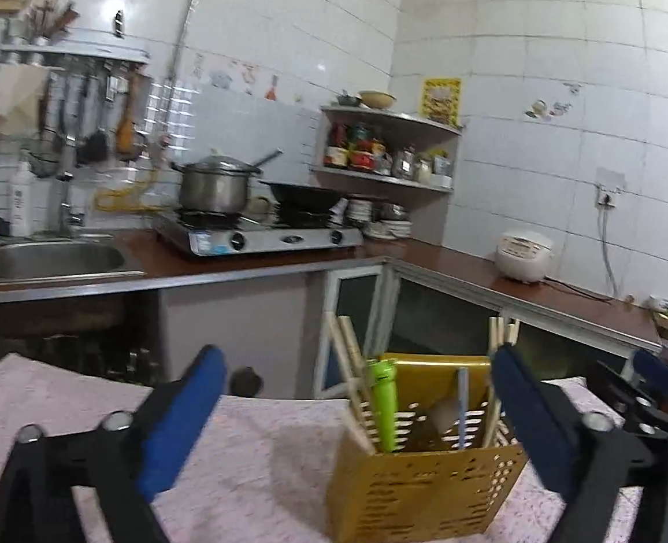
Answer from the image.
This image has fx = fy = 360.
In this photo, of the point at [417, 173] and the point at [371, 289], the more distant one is the point at [417, 173].
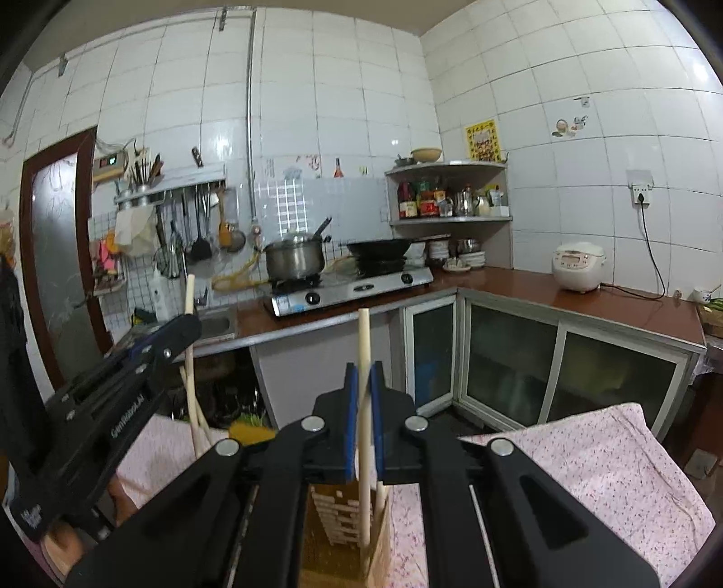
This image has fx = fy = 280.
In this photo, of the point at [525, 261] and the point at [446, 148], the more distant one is the point at [446, 148].
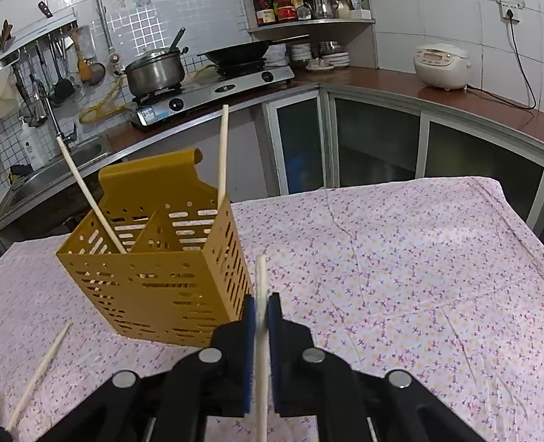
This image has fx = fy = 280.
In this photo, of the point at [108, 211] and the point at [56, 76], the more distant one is the point at [56, 76].
